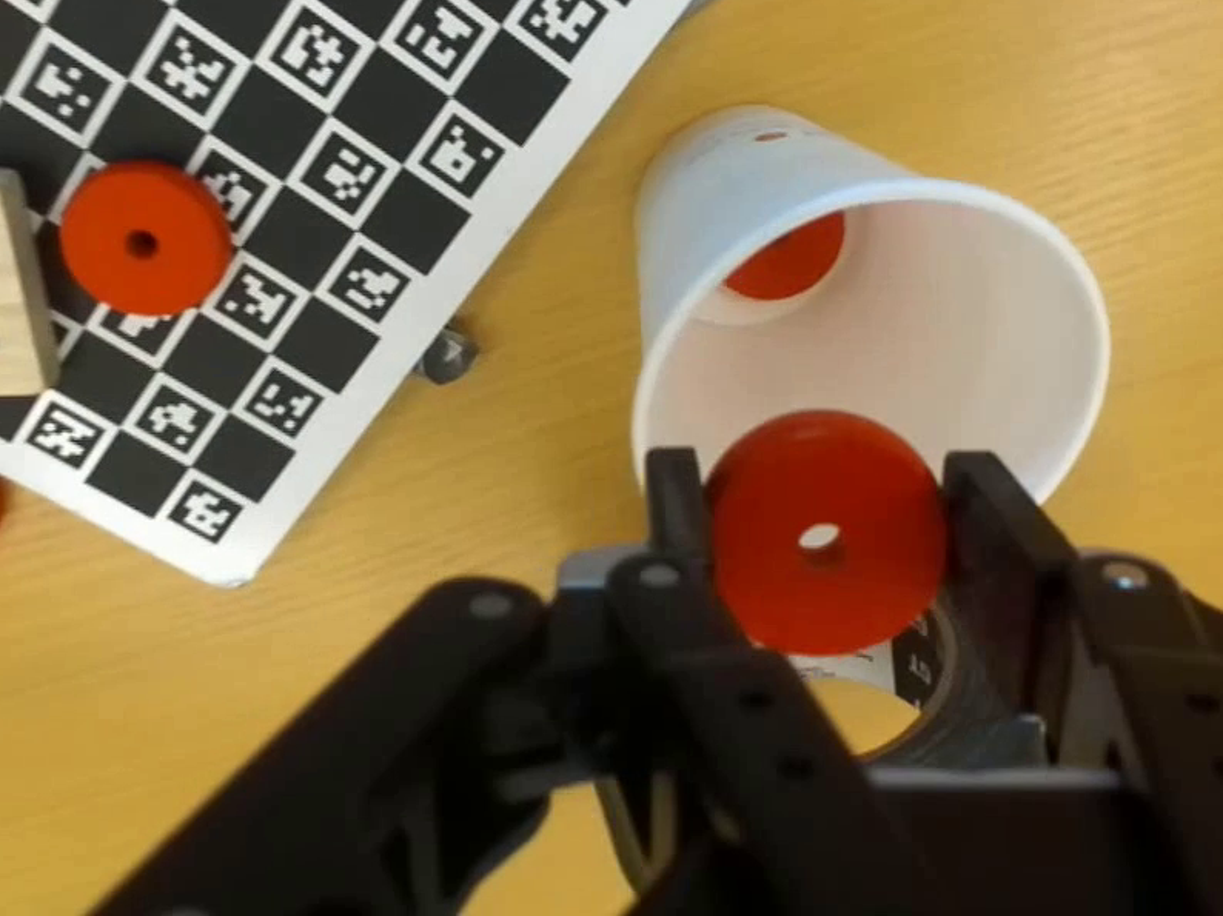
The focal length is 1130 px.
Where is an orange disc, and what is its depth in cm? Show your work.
Pixel: (829, 561)
Opposite edges: (820, 412), (836, 655)
Size in the image = sqrt((836 - 820)^2 + (655 - 412)^2) = 244 px
True size: about 3.7 cm
Distance from the camera = focal length * true size / size in the image = 1130 * 3.7 / 244 = 17.1 cm
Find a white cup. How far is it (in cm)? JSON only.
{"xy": [940, 331], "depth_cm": 25.9}
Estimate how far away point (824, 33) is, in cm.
28.4
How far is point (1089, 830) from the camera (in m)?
0.090
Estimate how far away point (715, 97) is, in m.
0.288
